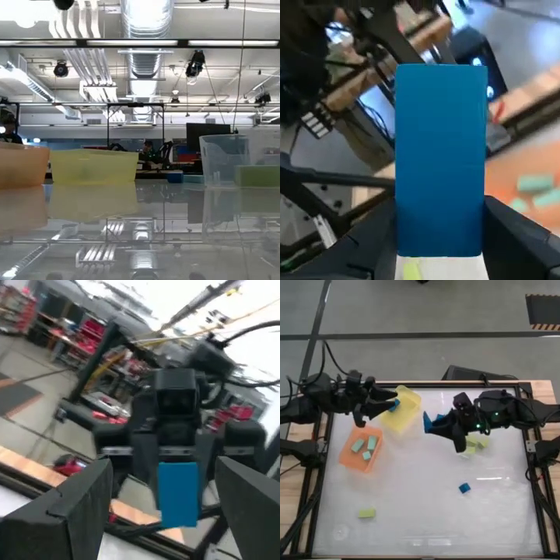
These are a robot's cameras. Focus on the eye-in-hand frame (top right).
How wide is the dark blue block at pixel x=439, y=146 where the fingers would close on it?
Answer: approx. 2.9 centimeters
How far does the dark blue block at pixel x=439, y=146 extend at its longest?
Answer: approx. 6.4 centimeters
